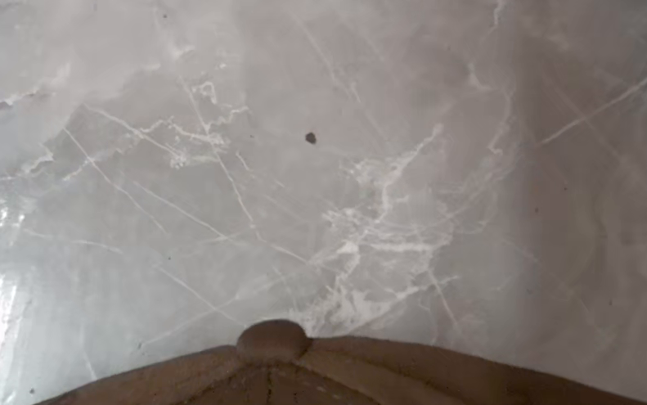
Now determine: the surface at (422, 13) or the surface at (195, 336), which is farther from the camera? The surface at (422, 13)
Quick sanity check: the surface at (246, 159) more than 440 millimeters out from the camera? True or false? False
the depth at the surface at (289, 137)? In millimetres, please. 190 millimeters
What's the depth to the surface at (65, 64)? In millimetres, please. 182 millimeters
